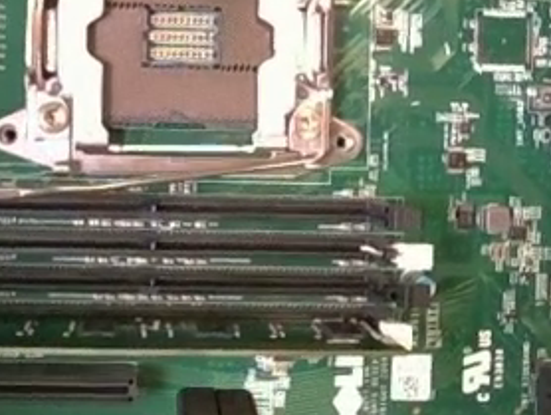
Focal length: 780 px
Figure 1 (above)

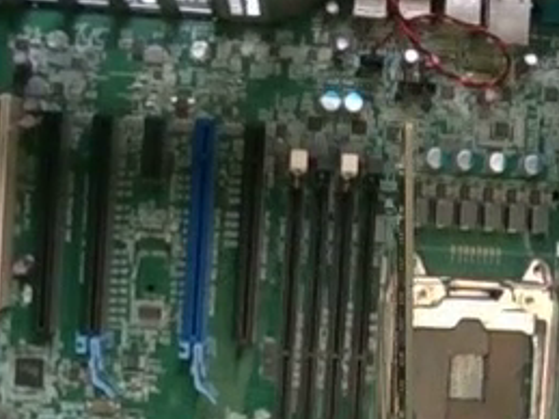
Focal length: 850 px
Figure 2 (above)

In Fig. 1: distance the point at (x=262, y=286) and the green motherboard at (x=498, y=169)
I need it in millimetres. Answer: About 76 millimeters
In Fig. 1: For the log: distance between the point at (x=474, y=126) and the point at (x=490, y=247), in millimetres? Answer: About 35 millimeters
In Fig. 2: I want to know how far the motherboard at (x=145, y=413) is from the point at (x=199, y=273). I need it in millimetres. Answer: About 65 millimeters
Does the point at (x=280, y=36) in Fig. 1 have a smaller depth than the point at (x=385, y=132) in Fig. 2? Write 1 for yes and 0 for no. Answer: 1
